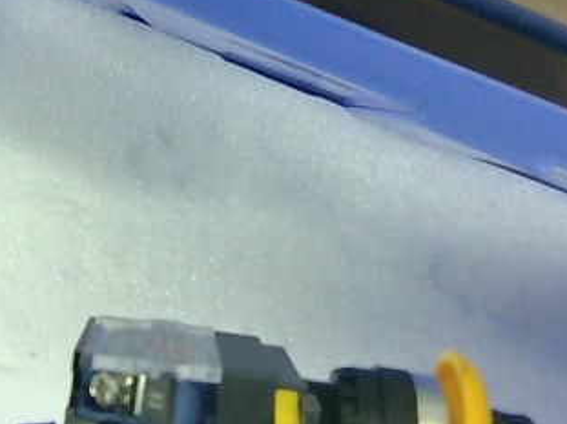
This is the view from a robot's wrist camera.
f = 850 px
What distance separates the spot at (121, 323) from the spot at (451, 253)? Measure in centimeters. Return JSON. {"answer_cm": 16.9}
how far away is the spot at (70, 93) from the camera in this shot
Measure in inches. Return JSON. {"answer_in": 11.3}
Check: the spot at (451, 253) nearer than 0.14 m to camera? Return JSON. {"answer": false}
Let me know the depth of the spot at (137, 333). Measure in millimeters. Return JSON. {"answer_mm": 150}
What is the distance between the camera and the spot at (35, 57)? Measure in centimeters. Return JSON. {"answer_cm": 28.4}
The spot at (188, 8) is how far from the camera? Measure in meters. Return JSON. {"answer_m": 0.177}
